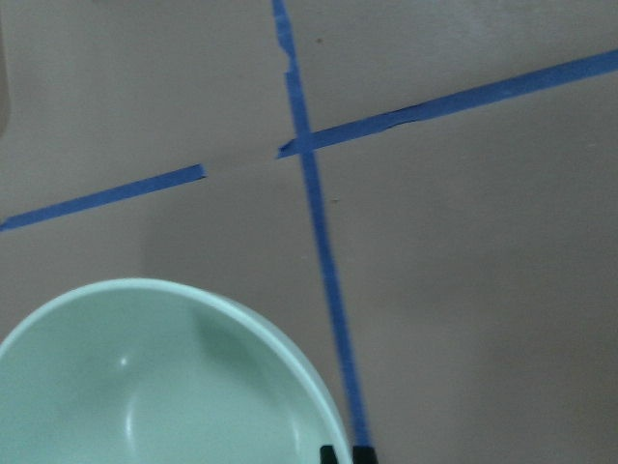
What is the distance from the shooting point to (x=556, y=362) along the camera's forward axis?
0.221 metres

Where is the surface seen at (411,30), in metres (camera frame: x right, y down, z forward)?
(0.056, -0.110, 0.246)

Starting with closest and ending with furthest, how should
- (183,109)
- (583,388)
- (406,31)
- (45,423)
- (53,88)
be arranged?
1. (45,423)
2. (583,388)
3. (406,31)
4. (183,109)
5. (53,88)

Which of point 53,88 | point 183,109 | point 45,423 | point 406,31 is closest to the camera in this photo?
point 45,423

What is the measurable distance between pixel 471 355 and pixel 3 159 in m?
0.369

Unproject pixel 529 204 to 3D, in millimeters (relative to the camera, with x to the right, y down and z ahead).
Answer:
(111, -13, 226)

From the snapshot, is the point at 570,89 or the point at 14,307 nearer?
the point at 570,89

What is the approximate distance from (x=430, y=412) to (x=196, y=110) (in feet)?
0.756

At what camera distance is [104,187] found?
0.318m

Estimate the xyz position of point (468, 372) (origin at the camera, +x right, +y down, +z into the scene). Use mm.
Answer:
(83, 75, 235)

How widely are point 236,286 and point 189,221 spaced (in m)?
0.054

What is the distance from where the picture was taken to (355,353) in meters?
0.255

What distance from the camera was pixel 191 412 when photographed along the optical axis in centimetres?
21.3

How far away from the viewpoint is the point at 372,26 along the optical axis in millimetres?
253

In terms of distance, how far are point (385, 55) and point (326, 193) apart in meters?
0.084

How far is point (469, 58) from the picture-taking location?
235 millimetres

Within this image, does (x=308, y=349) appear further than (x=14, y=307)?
No

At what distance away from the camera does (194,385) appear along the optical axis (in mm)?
215

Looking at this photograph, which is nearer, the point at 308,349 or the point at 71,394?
the point at 71,394

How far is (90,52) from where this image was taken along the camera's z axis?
32.3cm

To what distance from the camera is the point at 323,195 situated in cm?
26.2

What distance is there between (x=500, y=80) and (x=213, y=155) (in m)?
0.173

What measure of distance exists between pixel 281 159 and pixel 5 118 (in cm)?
24.3
